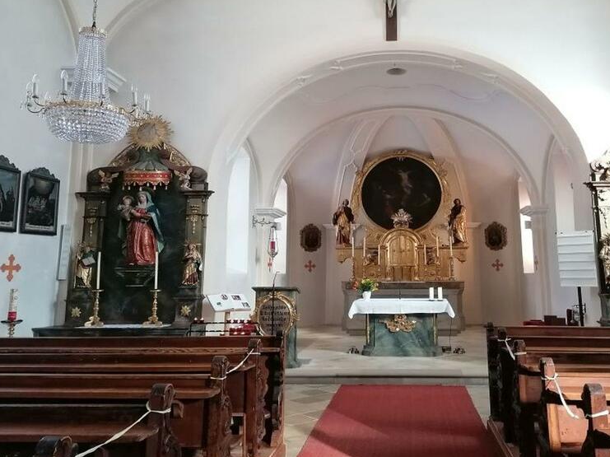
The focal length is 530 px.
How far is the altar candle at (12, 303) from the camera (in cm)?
612.1
